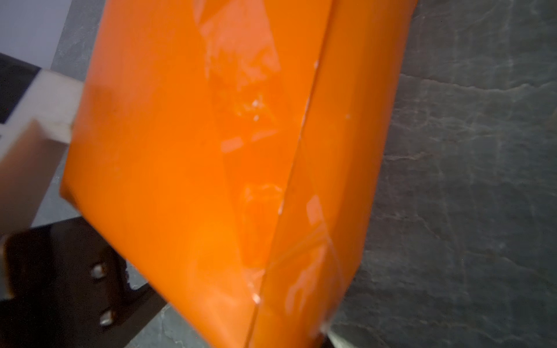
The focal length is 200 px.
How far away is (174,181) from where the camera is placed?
2.46 inches

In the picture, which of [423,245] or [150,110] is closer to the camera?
[150,110]

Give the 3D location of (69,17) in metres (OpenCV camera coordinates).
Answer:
(-0.420, -0.276, 0.385)

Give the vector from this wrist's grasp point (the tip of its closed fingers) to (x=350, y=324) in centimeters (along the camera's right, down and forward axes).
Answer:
(3.7, 2.6, 0.7)

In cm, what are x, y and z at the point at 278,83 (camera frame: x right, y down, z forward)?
(-0.1, -2.0, 4.9)

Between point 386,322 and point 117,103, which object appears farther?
point 386,322

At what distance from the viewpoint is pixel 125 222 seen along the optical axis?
7.0cm

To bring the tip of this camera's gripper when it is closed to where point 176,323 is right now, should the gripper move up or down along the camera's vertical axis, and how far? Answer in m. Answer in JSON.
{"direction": "down", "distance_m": 0.063}

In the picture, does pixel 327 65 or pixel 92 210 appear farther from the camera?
pixel 92 210

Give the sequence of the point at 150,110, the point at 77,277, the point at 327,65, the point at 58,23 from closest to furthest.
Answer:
the point at 327,65
the point at 150,110
the point at 77,277
the point at 58,23

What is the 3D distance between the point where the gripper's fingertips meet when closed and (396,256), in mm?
59

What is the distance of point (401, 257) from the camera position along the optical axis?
0.318ft

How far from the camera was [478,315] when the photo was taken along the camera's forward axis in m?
0.08

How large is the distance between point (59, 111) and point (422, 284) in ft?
0.61

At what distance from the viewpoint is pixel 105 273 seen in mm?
99

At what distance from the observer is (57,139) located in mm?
94

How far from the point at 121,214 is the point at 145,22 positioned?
0.07 m

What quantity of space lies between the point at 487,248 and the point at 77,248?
0.617ft

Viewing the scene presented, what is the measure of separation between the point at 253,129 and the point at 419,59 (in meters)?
0.11

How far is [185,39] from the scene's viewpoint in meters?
0.06

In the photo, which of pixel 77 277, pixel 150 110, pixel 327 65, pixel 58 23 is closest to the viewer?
pixel 327 65

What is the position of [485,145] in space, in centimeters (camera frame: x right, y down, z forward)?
(9.4, -1.0, 9.0)

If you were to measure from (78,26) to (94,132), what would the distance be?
45.5 cm

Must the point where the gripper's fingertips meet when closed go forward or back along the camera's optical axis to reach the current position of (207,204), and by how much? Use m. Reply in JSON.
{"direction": "back", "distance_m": 0.036}

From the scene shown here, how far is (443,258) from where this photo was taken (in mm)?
90

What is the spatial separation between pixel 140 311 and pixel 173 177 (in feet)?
0.30

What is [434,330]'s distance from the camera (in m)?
0.09
